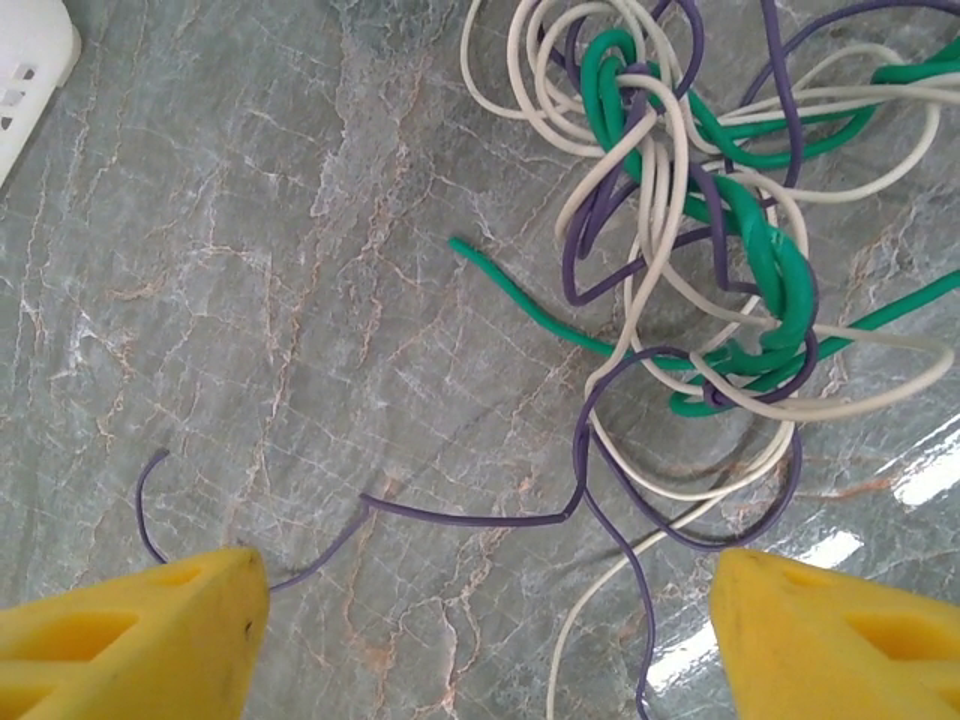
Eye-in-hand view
Query: If the gripper moves 7 centimeters in the direction it points, is it still short of the white basket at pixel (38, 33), or not?
Result: Yes
Query: Which one, up or down in the camera frame, makes the tool point straight at the white basket?
Result: Up
Query: Looking at the image, how far left or right of the fingertips is the white basket?
Result: Left 13.9 centimeters
